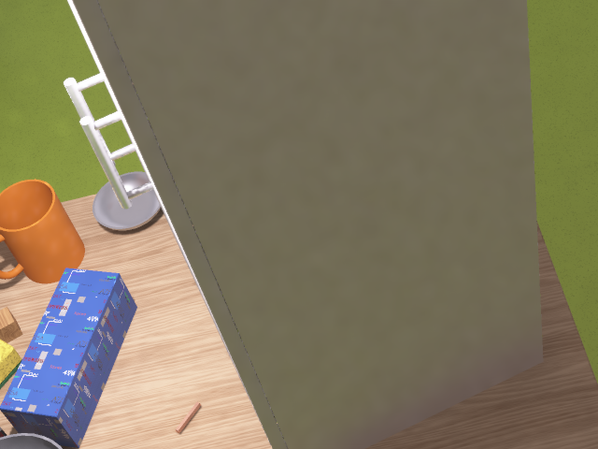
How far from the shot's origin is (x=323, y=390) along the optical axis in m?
1.052

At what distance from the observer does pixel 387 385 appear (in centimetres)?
109.2

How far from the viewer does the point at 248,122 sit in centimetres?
77.9

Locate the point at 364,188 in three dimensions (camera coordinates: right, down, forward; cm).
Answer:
(5.4, -2.9, 87.7)

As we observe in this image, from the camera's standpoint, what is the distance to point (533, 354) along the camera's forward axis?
1164mm

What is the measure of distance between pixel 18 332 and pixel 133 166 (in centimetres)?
109.0

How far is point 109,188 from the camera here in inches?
57.61

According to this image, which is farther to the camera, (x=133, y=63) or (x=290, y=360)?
(x=290, y=360)

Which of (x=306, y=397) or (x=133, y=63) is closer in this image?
(x=133, y=63)

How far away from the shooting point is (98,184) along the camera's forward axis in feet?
7.844

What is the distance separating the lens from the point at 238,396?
1233mm

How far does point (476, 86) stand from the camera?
848 mm

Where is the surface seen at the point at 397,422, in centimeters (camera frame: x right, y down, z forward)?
(10.5, 21.0, 114.9)

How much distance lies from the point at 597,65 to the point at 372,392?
4.756 ft

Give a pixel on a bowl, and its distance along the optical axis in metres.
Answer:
[125, 218], 1.441 metres

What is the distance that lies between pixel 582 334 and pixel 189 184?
4.181 ft

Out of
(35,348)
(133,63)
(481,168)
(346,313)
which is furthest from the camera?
(35,348)

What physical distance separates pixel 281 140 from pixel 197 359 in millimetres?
533
